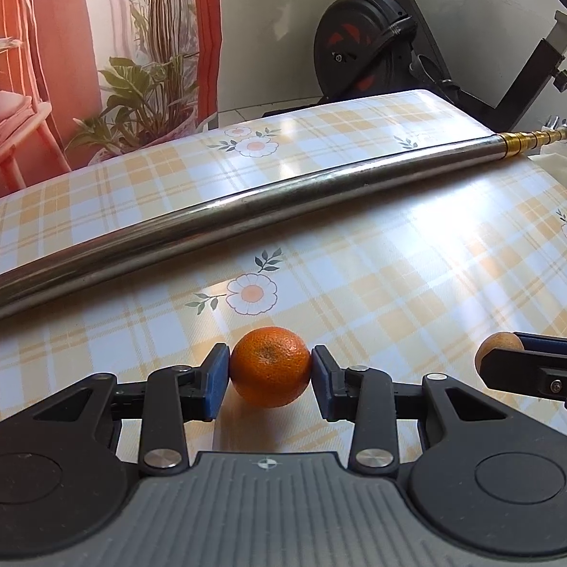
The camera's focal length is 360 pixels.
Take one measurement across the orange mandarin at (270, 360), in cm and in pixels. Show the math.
Actual size ≈ 3.2 cm
Endpoints: (270, 326), (270, 408)
Apparent size = 408 - 326 = 82 px
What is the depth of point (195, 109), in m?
0.775
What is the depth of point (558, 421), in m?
0.148
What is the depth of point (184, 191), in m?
0.259
